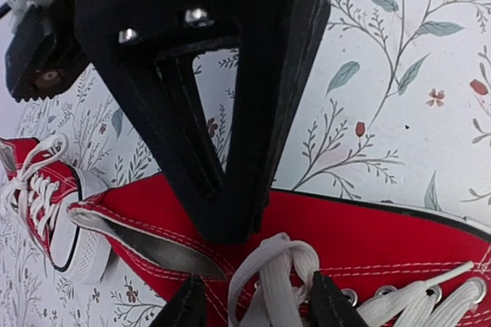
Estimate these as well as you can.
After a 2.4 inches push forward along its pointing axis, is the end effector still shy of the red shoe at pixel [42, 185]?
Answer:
yes
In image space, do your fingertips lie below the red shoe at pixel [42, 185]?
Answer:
yes
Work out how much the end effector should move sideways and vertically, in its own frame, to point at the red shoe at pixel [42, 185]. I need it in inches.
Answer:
left 7.1 inches, then down 1.6 inches
